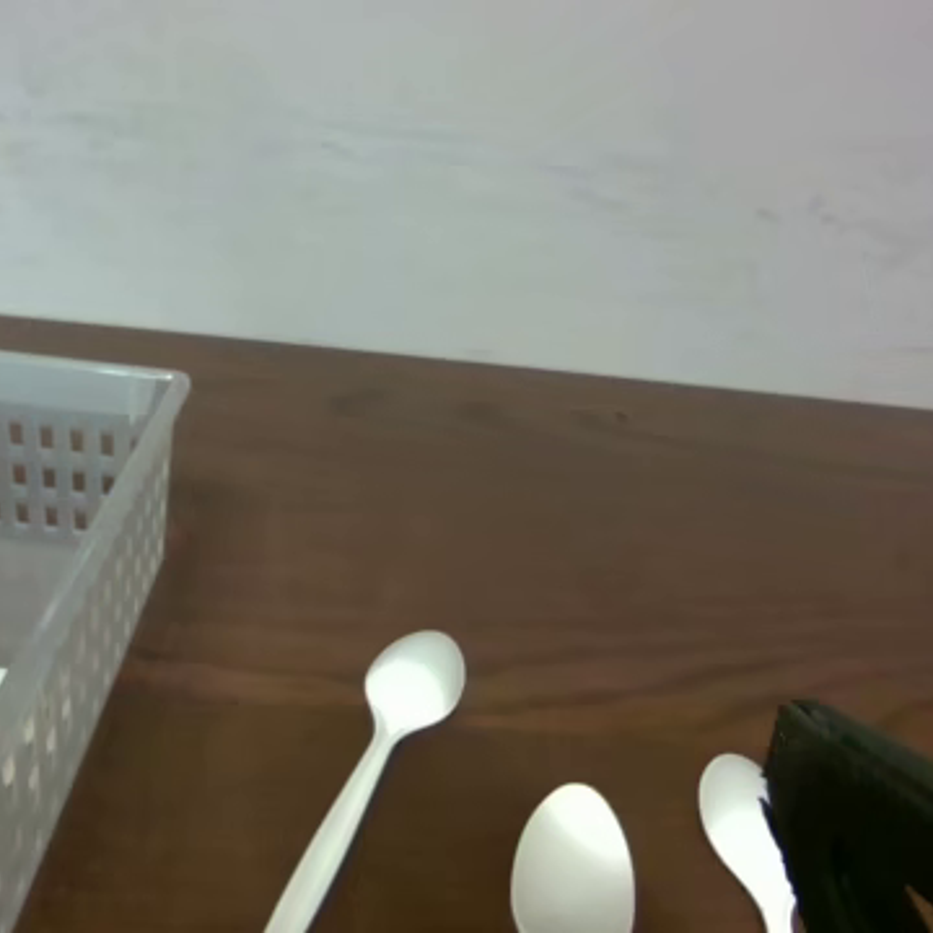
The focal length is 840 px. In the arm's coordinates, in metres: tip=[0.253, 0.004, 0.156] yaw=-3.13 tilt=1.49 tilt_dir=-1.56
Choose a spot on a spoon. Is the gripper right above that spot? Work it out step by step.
Spoon: at (574, 866)
Going straight down, the gripper lands: below the picture
Offset right in the picture ≈ 0.081 m
Offset up in the picture ≈ 0.106 m
Picture right, in the arm's axes = (cos(yaw), sin(yaw)) = (cos(-3.13), sin(-3.13)) = (-1.000, -0.012)
Picture up, in the arm's axes = (-sin(yaw), cos(yaw)) = (0.012, -1.000)
Move = offset right × picture right + offset up × picture up = 0.081 × (-1.000, -0.012) + 0.106 × (0.012, -1.000) = (-0.080, -0.107) m
New position = tip + move = (0.253, 0.004) + (-0.080, -0.107) = (0.173, -0.103) m
Distance to move = √((-0.080)² + (-0.107)²) = 0.134 m
Lined up (within 0.02 m)? 0.134 ≥ 0.02, so no
